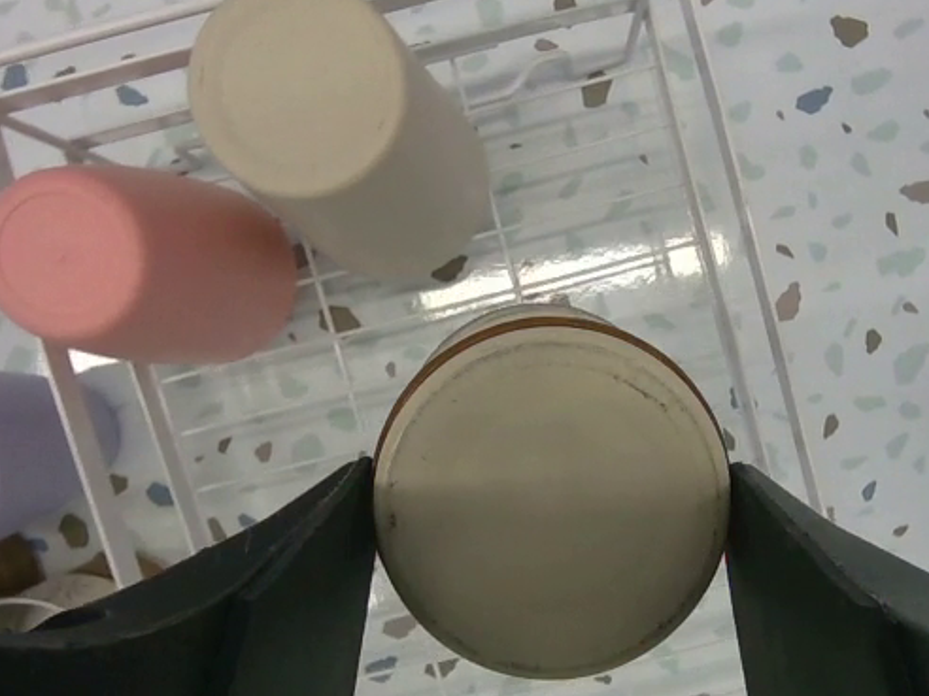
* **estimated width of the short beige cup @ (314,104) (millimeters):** 57
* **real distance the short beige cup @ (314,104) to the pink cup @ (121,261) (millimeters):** 79
